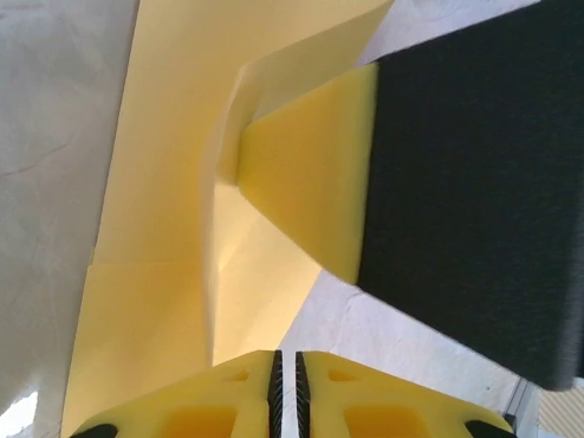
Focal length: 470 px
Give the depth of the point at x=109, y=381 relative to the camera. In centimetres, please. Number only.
10.6

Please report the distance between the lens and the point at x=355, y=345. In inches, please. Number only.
8.0

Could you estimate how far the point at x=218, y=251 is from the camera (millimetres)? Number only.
130

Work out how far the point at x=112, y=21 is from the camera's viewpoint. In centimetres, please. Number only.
9.8

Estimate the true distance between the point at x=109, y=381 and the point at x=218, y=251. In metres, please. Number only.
0.042

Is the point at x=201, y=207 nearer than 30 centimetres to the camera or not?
yep

